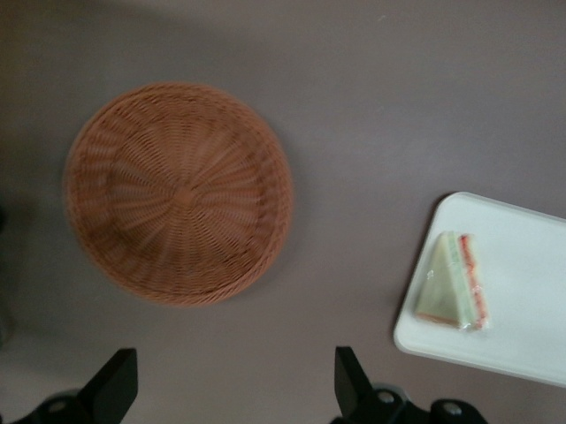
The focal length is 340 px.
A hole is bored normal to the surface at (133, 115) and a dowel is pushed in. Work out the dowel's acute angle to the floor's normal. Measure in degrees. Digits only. 62
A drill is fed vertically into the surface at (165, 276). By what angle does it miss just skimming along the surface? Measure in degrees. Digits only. 41
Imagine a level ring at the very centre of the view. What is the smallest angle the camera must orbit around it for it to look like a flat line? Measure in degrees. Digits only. 80
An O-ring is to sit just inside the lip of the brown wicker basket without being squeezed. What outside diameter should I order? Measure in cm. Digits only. 27.4
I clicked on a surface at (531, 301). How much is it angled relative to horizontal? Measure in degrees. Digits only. 0
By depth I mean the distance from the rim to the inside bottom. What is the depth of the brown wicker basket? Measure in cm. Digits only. 4.7
